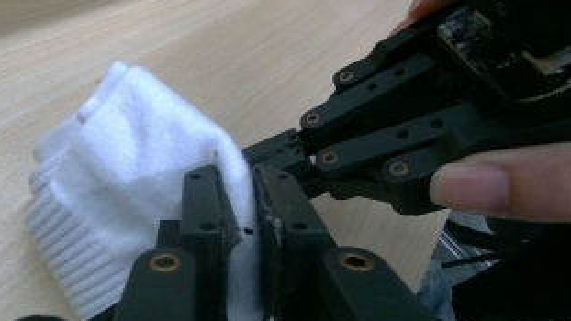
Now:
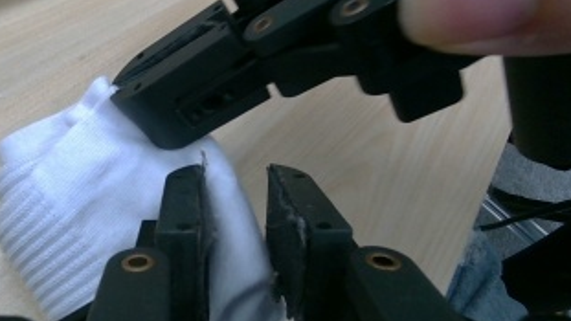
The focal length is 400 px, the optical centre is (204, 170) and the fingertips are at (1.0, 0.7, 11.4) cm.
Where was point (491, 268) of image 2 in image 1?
[442, 295]
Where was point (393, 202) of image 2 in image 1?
[366, 231]
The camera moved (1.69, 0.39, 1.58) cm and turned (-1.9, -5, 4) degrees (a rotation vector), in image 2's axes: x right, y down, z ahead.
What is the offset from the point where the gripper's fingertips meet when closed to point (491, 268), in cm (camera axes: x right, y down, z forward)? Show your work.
In image 1: (442, 295)
Lens distortion: small
Corrected for the turn = (442, 295) rotated by (1.9, 5, -4) degrees = (498, 269)
Parallax in x = 498 - 491 = 7 px, too small to triangulate
Estimated depth ≈ 26.9 cm
Right of the camera ≈ 19.5 cm
Down from the camera ≈ 6.7 cm
Offset = (right, down, depth) - fingertips = (19.5, 6.7, 26.9) - (1.0, 0.7, 11.4) = (18.5, 6.0, 15.5) cm
Between the fingers? no
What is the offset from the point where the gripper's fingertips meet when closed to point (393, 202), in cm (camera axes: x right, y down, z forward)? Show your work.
In image 1: (366, 231)
Lens distortion: small
Corrected for the turn = (366, 231) rotated by (1.9, 5, -4) degrees = (411, 207)
Parallax in x = 411 - 393 = 18 px
Pixels from centre = 411 - 204 = 207 px
Depth = (focal length × move right - pixels from centre × move ahead) / parallax = (400 × 1.69 - 207 × 1.58) / 18 = (676 - 327.06) / 18 = 348.94 / 18 = 19.4 cm
Right of the camera = (x - centre x) × depth / focal length = (393 - 204) × 19.4 / 400 = 9.2 cm
Down from the camera = (y - centre y) × depth / focal length = (202 - 170) × 19.4 / 400 = 1.6 cm
Offset = (right, down, depth) - fingertips = (9.2, 1.6, 19.4) - (1.0, 0.7, 11.4) = (8.2, 0.9, 8.0) cm
Between the fingers? no
